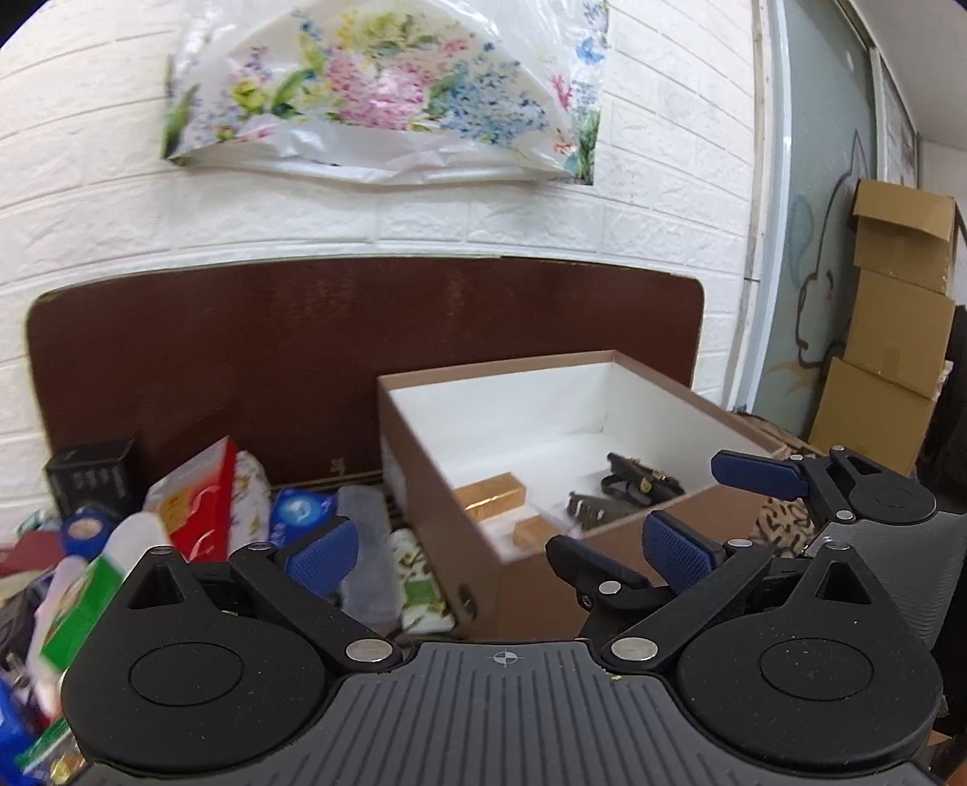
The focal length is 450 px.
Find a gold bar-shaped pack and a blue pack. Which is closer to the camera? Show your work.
Gold bar-shaped pack: pixel (493, 502), depth ≈ 43.1 cm
Blue pack: pixel (300, 511), depth ≈ 37.4 cm
Compare the depths: 37.4 < 43.1
Answer: blue pack
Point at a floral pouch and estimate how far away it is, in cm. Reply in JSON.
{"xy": [423, 581], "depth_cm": 34.2}
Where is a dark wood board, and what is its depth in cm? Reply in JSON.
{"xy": [363, 351], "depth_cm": 42.3}
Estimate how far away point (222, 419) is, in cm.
37.3
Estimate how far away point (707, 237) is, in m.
0.669
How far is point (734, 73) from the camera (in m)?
0.572
